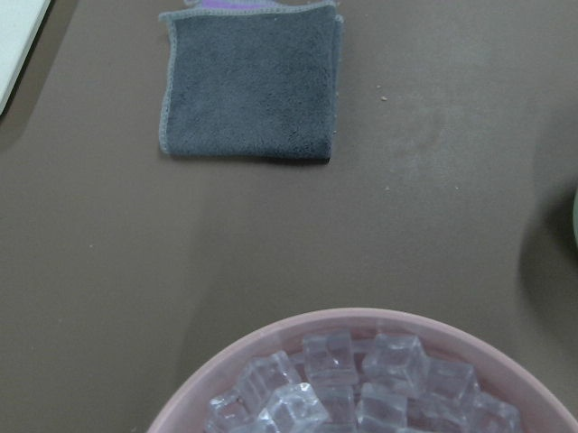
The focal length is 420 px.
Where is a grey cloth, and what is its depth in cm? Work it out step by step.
Position in the image: (254, 72)
Edges: (168, 79), (336, 79)
Size in pixels = 336 - 168 = 168 px
Real size ≈ 12.4 cm
Depth = focal length * real size / size in pixels = 420 * 12.4 / 168 = 31.0 cm
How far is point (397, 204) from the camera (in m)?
0.285
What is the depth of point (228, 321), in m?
0.274
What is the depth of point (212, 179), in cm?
29.8
